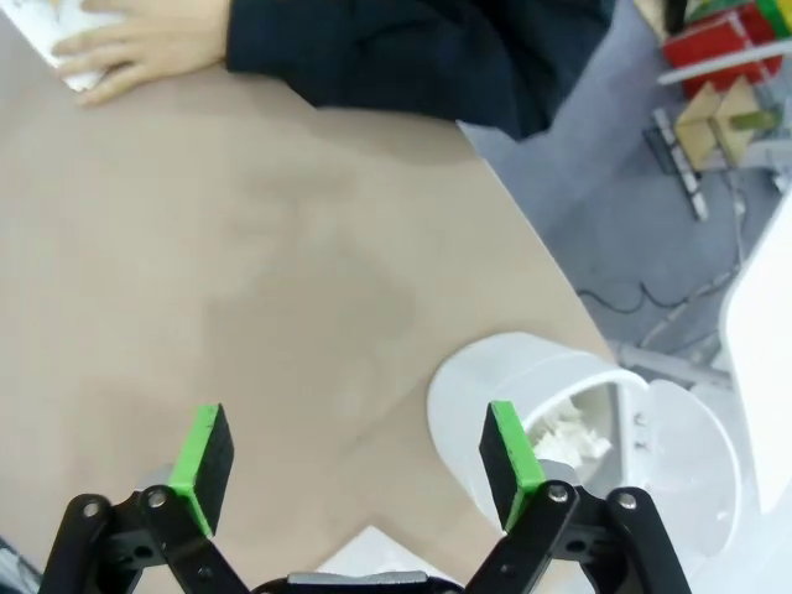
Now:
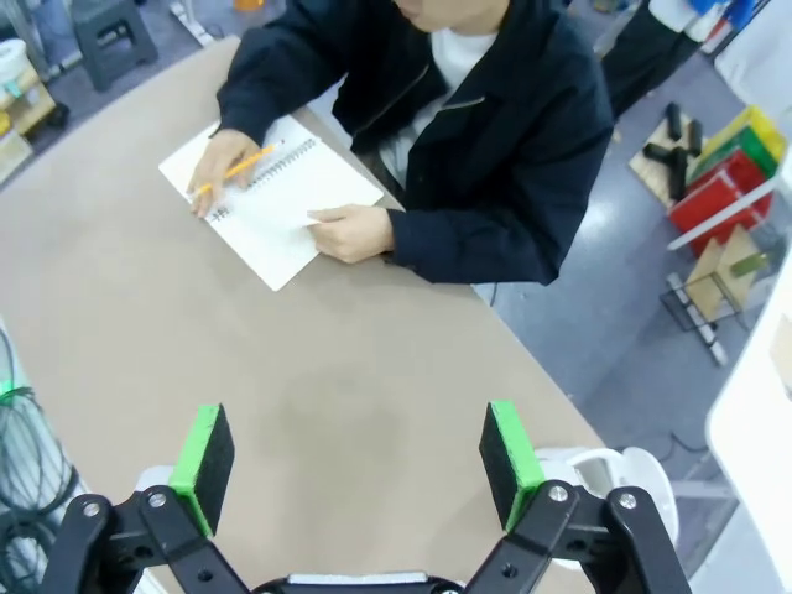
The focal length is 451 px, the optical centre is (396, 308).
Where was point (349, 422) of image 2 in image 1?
[185, 291]
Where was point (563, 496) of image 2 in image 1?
on the gripper
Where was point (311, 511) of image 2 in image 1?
[144, 433]
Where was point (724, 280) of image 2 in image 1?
[722, 129]
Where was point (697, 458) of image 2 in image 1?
[664, 314]
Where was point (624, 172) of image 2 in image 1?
out of view
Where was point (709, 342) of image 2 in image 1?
[691, 191]
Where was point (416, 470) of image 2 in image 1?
[297, 368]
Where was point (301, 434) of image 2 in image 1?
[115, 316]
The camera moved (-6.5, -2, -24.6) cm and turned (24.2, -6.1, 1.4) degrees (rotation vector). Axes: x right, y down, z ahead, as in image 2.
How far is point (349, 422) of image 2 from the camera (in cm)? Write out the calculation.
Match in image 1: (185, 291)
Lens distortion: too large to triangulate
Depth by eye ≈ 55.1 cm
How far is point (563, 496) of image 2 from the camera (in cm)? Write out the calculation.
Match in image 1: it moves with the camera, so can't triangulate
Depth by eye ≈ 9.0 cm
